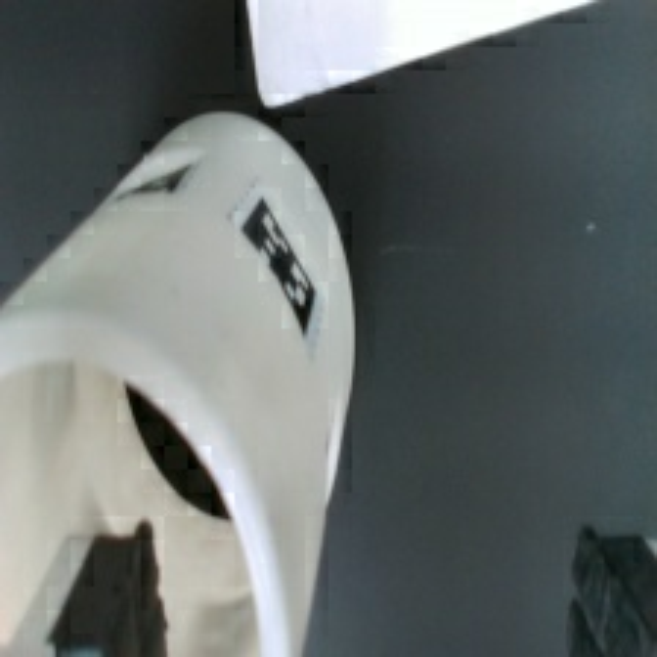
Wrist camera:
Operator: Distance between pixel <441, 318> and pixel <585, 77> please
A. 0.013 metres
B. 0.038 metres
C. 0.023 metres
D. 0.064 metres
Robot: D. 0.064 metres
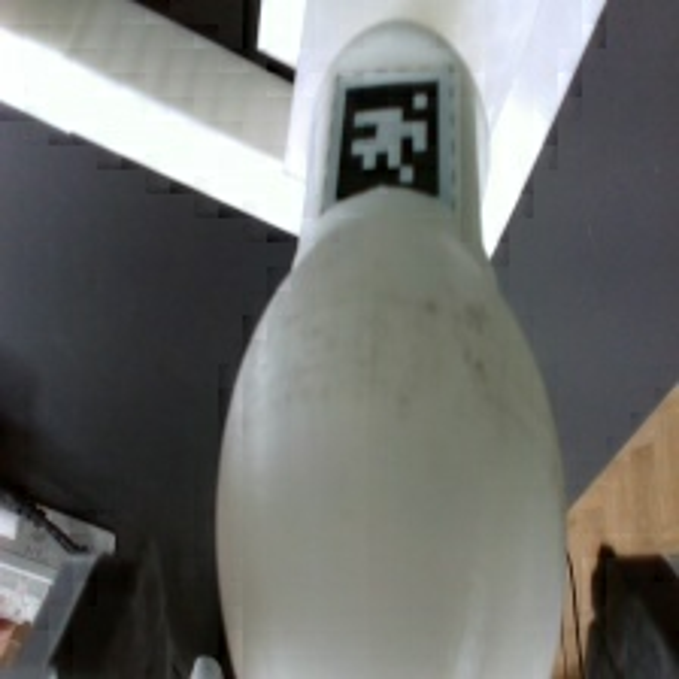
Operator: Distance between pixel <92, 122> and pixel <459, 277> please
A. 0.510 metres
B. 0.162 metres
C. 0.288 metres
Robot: B. 0.162 metres
